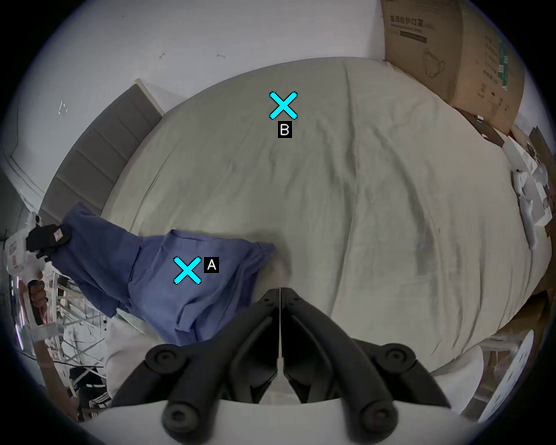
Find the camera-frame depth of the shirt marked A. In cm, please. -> 20.0 cm
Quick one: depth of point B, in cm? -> 33.7 cm
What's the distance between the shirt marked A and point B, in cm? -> 40.3 cm
